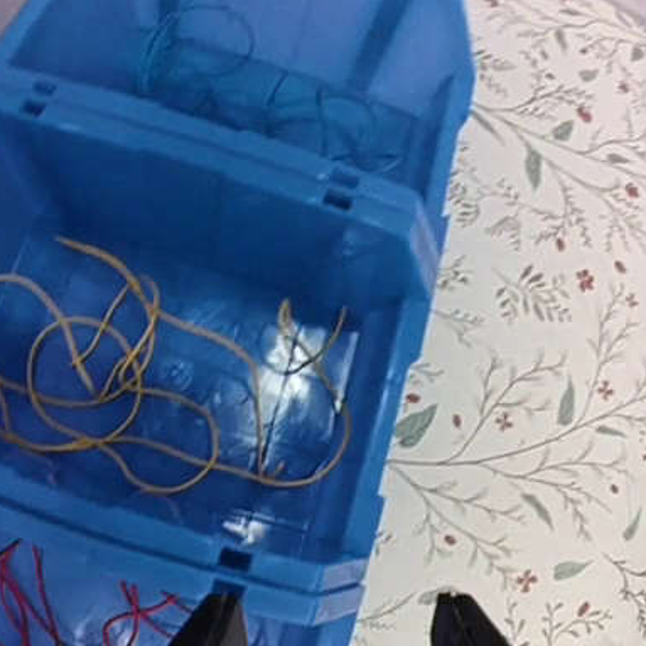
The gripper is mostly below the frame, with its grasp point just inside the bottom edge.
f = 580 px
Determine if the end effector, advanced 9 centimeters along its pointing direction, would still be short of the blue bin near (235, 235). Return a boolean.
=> True
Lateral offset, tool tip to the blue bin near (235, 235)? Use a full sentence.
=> The left/right displacement of the blue bin near (235, 235) relative to the tool tip is 0.049 meters to the left.
